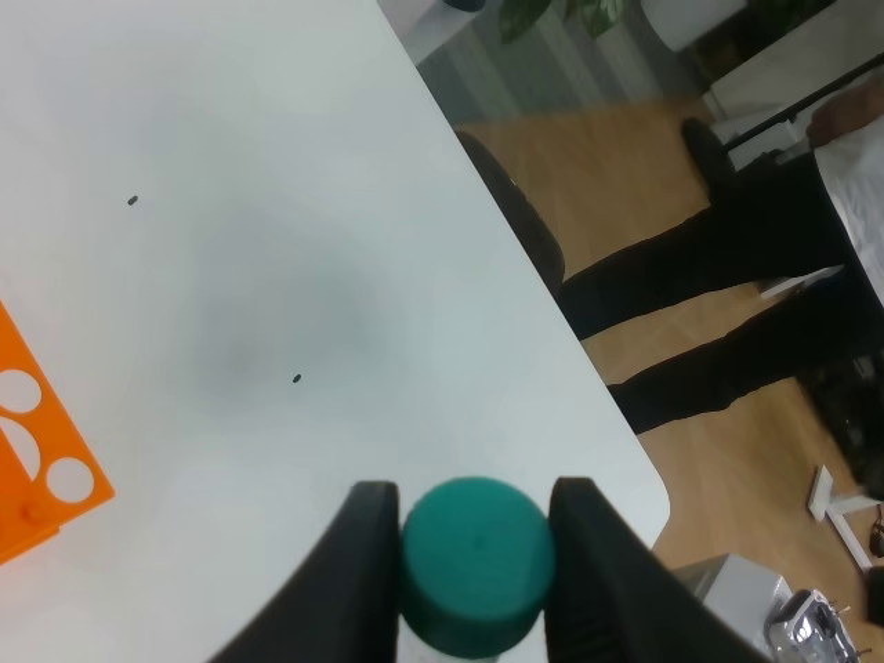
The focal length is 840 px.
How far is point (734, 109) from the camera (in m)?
4.123
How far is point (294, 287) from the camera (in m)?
0.489
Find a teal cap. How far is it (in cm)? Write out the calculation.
Pixel: (477, 539)
Edge pixels: (402, 566), (552, 569)
Span in the image = √((552 − 402)² + (569 − 566)²) = 150 px
Physical span ≈ 1.9 cm
Distance = focal length × physical span ÷ span in the image = 840 × 1.9 ÷ 150 = 10.6 cm
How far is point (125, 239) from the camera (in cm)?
41.7
